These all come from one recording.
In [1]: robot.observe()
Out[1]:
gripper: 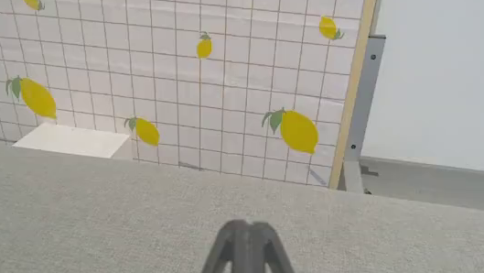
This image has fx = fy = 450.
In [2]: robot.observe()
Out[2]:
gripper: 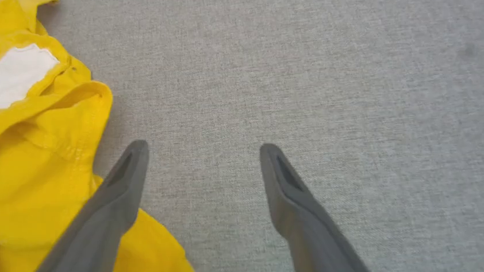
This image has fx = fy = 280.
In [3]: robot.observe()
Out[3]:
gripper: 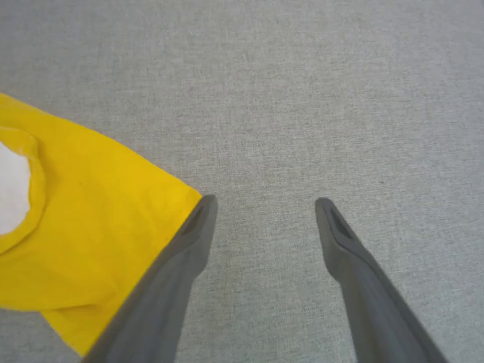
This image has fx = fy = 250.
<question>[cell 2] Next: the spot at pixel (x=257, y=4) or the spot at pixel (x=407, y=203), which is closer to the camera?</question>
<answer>Closer: the spot at pixel (x=407, y=203)</answer>
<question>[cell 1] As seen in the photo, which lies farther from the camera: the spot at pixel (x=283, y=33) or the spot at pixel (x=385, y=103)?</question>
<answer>The more distant is the spot at pixel (x=385, y=103).</answer>
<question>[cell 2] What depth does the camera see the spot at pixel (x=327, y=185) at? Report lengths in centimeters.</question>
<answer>That's 15.6 centimetres.</answer>
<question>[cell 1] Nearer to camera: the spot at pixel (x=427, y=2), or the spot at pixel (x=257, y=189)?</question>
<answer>The spot at pixel (x=257, y=189).</answer>
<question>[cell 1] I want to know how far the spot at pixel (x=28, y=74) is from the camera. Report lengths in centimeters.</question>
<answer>Approximately 100.2 centimetres.</answer>
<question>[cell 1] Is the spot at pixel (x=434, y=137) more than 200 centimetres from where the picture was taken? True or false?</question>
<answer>False</answer>
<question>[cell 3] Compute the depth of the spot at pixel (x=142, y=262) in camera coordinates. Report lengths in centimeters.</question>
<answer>Estimated at 14.5 centimetres.</answer>
